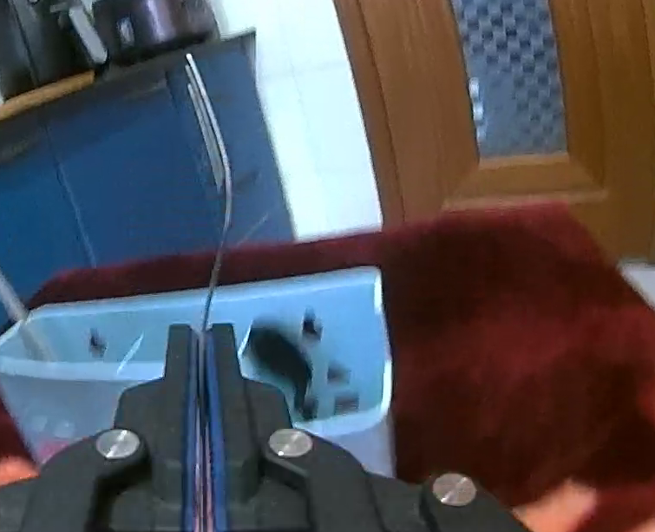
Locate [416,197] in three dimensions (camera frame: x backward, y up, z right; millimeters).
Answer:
(-1492, 187, 257)

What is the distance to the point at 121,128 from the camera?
3.175ft

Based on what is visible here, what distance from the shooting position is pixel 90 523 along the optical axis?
60 mm

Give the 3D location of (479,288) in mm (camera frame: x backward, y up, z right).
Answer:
(-389, -18, 115)

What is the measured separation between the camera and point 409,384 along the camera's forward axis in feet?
1.05

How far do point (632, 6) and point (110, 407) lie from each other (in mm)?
1356

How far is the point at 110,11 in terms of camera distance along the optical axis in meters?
1.17

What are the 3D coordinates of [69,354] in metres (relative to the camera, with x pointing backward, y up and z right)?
(-0.277, -0.054, -0.145)

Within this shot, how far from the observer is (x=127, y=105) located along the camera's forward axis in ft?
3.21

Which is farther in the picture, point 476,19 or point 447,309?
point 476,19

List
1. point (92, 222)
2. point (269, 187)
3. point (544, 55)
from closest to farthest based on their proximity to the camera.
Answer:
point (92, 222) < point (544, 55) < point (269, 187)

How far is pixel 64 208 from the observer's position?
842 mm

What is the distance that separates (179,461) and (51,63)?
1164mm

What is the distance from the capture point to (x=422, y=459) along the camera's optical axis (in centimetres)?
27.9

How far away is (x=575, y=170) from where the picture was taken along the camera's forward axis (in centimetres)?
129.3

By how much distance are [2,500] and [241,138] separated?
1.39 metres

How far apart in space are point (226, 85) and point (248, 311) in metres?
1.20

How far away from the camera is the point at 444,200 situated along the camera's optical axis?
146.8 centimetres

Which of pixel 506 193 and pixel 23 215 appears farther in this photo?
pixel 506 193

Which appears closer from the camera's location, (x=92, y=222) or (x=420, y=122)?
(x=92, y=222)

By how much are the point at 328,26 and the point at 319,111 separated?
245mm

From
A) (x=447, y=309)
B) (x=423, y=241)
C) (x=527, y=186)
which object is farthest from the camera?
(x=527, y=186)

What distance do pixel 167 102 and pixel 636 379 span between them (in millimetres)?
1074
